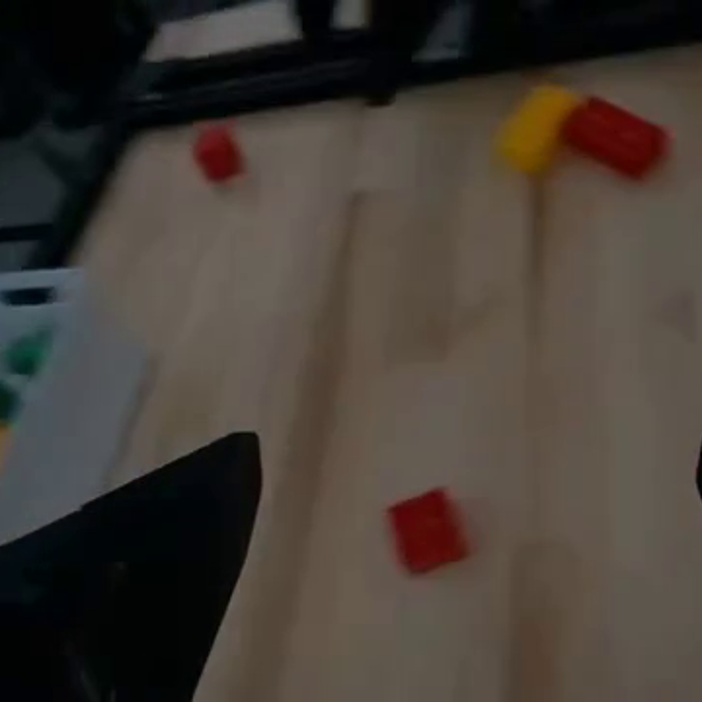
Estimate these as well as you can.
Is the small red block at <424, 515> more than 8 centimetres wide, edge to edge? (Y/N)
N
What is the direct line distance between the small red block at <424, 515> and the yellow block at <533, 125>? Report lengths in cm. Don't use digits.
twenty-eight centimetres
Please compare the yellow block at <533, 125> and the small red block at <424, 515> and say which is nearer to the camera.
the small red block
